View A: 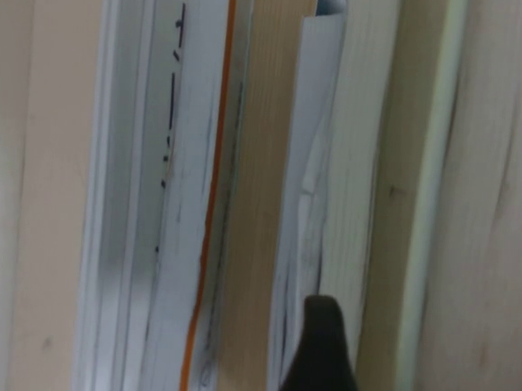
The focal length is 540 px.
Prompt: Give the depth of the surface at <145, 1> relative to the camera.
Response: ~16.0 cm

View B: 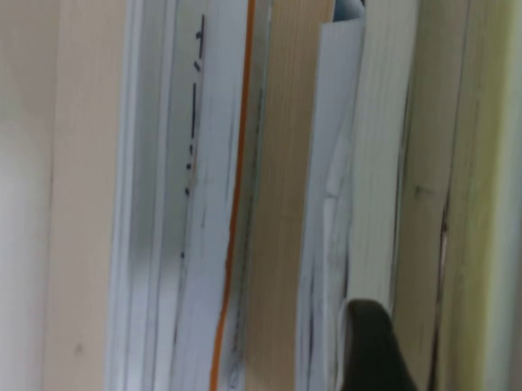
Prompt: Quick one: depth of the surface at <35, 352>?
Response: ~18.1 cm

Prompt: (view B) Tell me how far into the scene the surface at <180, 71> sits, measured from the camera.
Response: ~17.0 cm

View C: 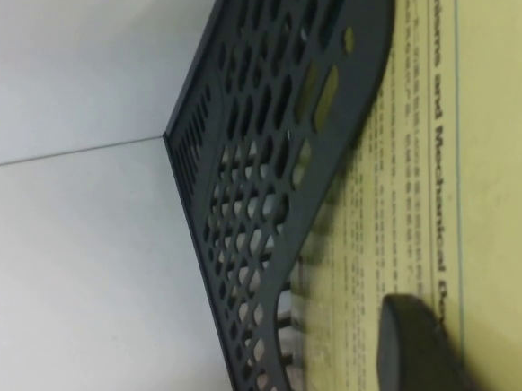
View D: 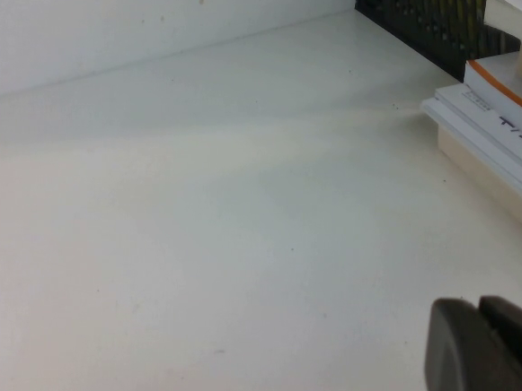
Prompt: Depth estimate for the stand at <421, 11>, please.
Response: ~51.9 cm

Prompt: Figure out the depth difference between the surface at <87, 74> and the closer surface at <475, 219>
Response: ~19.3 cm

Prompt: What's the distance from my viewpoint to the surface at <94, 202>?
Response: ~38.6 cm

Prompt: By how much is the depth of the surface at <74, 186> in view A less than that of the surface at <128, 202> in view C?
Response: 23.5 cm

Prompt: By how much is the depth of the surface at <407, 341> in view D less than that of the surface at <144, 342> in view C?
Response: 8.7 cm

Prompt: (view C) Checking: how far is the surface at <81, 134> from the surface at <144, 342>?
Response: ~15.7 cm

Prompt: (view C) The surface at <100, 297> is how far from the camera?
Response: ~37.0 cm

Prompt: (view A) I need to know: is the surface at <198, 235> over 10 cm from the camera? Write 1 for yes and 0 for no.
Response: 1

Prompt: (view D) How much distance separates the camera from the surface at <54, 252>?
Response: ~34.8 cm

